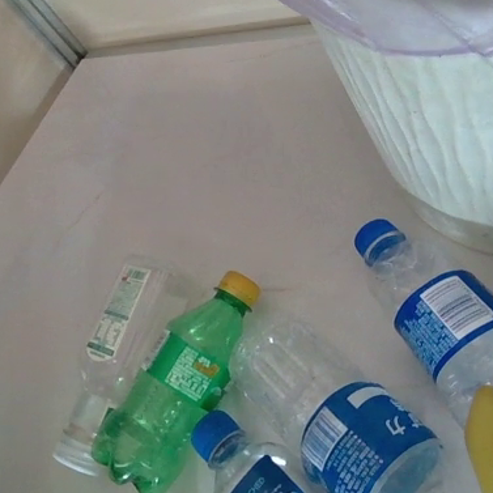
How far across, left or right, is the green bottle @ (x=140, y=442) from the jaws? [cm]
Best guess: 4.5 cm left.

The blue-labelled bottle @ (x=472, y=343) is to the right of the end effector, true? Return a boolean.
true

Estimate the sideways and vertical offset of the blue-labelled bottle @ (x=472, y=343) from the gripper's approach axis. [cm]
Go 13.2 cm right and 9.7 cm down.

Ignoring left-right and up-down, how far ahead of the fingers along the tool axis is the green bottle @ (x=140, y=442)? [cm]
Approx. 16.1 cm.

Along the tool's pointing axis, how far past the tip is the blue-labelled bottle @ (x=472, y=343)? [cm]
About 13.7 cm along the axis.

